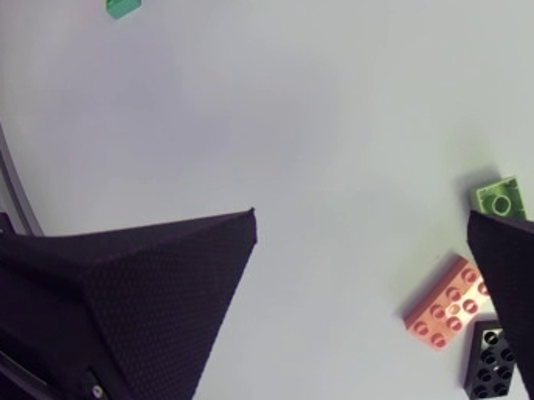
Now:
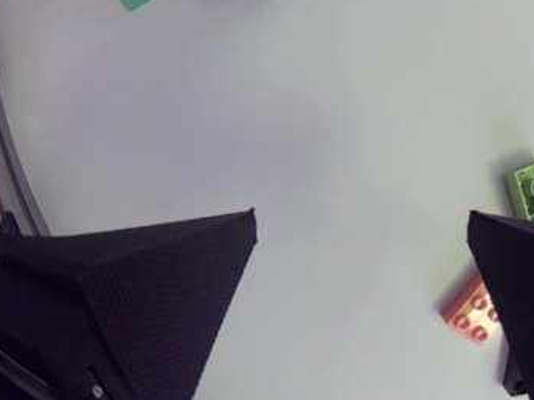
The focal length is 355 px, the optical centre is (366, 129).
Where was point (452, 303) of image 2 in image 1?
[415, 309]
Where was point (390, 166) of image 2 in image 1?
[357, 180]
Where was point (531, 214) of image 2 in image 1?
hidden
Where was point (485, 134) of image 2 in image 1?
[451, 150]
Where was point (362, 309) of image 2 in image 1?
[329, 312]
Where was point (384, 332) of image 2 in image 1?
[349, 334]
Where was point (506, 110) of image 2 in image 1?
[474, 128]
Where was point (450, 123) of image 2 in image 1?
[417, 139]
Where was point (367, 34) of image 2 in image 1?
[339, 50]
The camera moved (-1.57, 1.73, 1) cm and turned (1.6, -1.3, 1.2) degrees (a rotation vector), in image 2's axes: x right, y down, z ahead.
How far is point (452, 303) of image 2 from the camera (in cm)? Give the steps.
In image 1: (415, 309)
Lens distortion: too large to triangulate
Estimated depth ≈ 21.0 cm
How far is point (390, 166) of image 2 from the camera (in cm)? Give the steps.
In image 1: (357, 180)
Lens distortion: small
With the camera's turn undone = (357, 180) rotated by (-1.6, 1.3, -1.2) degrees = (366, 190)
Parallax in x = 366 - 390 = -24 px
Pixels from centre = 366 - 366 = 0 px
Depth = (focal length × move right - pixels from centre × move ahead) / parallax = (355 × (-1.57) - 0 × 1) / (-24) = (-557.35 - 0) / (-24) = -557.35 / (-24) = 23.2 cm
